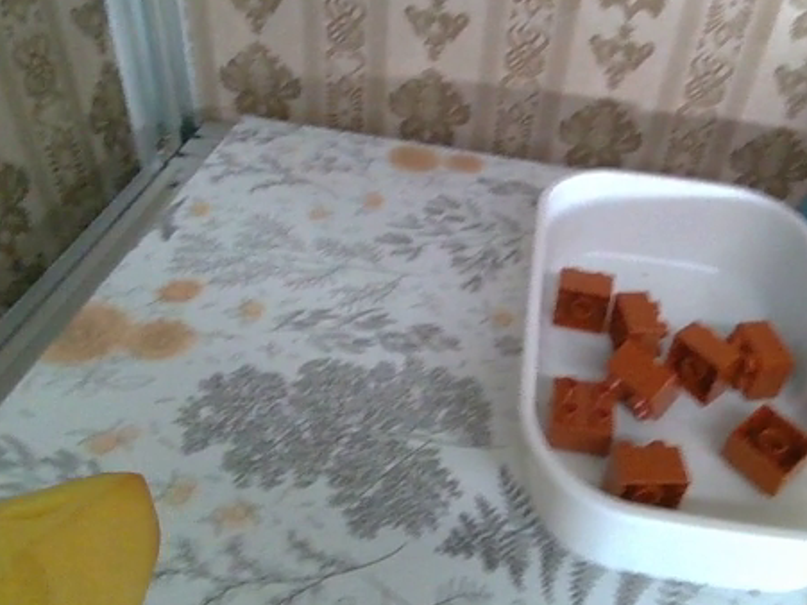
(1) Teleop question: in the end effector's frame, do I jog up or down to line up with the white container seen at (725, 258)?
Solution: down
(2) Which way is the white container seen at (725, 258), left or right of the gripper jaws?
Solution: right
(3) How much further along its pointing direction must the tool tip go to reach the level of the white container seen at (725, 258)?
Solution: 34.0 centimeters
